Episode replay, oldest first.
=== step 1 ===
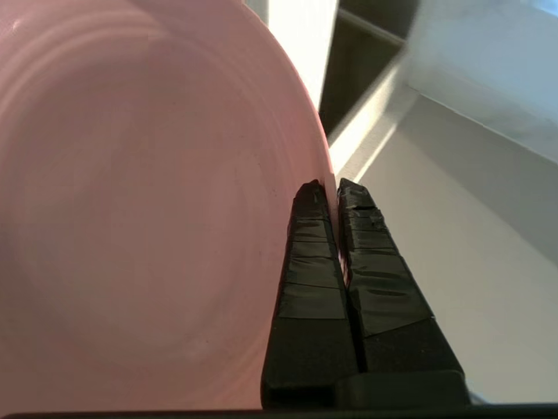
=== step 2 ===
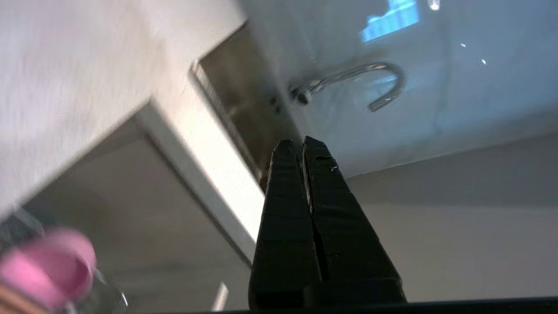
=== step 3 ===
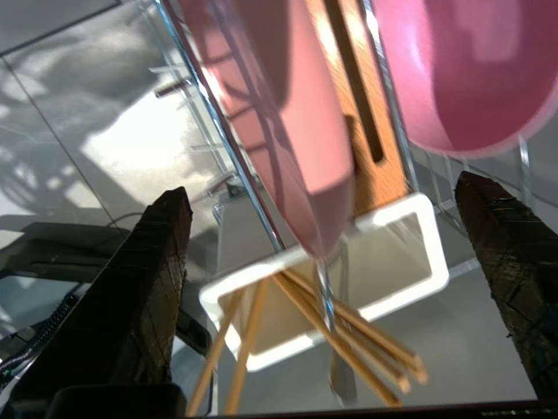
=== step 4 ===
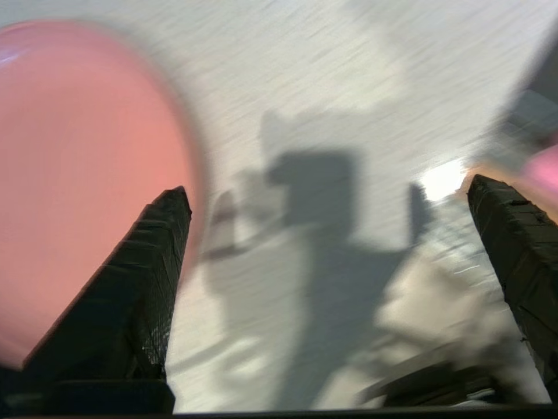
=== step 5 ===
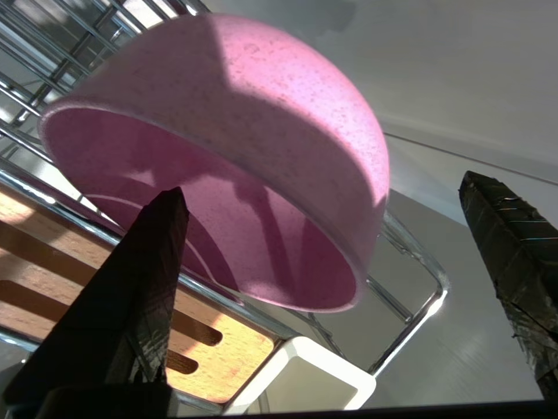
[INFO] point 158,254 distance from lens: 4in.
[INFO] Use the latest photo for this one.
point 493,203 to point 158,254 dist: 4in.
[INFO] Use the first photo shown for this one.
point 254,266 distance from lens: 7in.
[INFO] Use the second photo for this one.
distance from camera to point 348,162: 39in.
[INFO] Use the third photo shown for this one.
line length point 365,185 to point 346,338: 4in.
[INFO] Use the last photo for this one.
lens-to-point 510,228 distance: 4in.
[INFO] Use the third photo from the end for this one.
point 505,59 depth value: 9in.
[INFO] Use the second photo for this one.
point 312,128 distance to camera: 37in.
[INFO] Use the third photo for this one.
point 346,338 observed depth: 10in.
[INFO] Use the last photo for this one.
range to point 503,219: 4in.
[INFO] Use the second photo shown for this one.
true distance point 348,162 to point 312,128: 7in.
